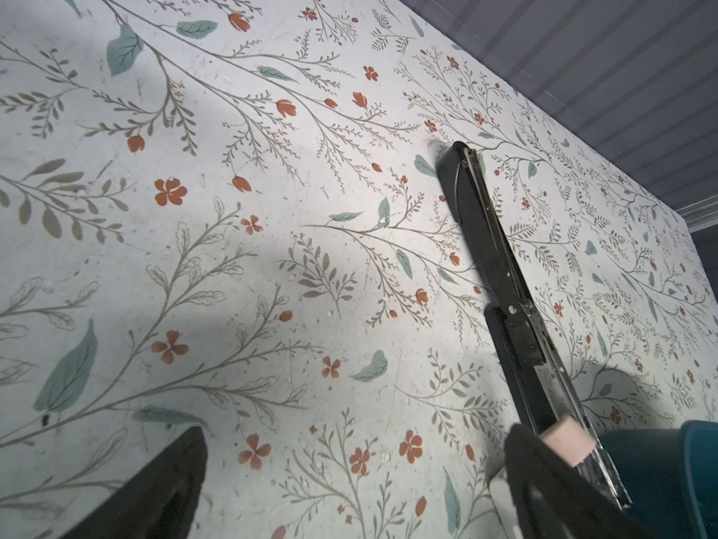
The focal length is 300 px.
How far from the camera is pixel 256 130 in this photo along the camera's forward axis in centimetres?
20.6

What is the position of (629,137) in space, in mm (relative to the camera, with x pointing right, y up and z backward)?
(467, 213, -529)

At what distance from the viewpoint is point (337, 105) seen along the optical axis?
0.824 ft

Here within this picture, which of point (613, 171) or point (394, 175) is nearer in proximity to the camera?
point (394, 175)

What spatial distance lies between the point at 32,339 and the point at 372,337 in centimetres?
16.3

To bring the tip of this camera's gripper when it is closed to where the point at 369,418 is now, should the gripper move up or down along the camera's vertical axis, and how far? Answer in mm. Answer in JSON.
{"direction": "down", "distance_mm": 32}

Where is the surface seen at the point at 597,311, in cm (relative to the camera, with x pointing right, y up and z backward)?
(26.7, -4.4, -34.2)

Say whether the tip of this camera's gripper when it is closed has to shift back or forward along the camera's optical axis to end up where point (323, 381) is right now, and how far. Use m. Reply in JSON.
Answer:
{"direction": "forward", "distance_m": 0.080}

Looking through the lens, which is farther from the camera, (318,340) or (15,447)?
(318,340)

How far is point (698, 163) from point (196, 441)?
0.84 meters

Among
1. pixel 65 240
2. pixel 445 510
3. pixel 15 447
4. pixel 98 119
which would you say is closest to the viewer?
pixel 15 447

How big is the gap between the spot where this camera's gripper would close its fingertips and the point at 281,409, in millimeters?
77

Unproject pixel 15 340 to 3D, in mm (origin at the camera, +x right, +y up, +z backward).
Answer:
(-139, -27, -120)

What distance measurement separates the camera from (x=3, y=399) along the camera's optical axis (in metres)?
0.11

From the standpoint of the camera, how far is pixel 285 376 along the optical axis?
16.5cm

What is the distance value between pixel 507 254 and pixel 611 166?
42.9 centimetres

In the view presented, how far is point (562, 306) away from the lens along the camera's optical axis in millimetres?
313

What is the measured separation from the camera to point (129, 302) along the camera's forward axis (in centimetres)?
14.2

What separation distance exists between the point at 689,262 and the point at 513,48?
0.47 meters

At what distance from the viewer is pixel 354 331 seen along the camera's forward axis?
19.3 centimetres

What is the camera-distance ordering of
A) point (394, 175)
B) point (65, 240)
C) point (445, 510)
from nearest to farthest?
1. point (65, 240)
2. point (445, 510)
3. point (394, 175)

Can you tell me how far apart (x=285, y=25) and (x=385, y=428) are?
29.9 centimetres

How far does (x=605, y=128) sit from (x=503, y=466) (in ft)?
1.85

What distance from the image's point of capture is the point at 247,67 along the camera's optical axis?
220 mm

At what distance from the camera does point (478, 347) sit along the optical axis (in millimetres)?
239

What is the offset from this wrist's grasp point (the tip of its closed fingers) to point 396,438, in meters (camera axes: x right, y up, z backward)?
(0.024, -0.044, -0.089)

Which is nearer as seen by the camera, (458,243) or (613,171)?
(458,243)
